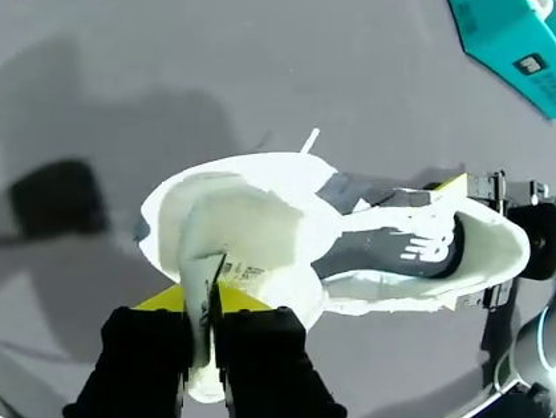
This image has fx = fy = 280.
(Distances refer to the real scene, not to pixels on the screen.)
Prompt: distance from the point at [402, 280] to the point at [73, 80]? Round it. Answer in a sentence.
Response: The vector from the point at [402, 280] to the point at [73, 80] has a length of 0.34 metres.

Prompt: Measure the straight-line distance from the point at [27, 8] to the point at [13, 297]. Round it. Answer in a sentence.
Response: The 3D distance between the point at [27, 8] and the point at [13, 297] comes to 0.33 metres.

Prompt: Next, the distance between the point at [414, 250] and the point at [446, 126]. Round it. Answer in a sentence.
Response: In the real scene, the point at [414, 250] and the point at [446, 126] are separated by 0.16 metres, point to point.

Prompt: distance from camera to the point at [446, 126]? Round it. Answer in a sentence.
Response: The camera is separated from the point at [446, 126] by 0.27 metres.

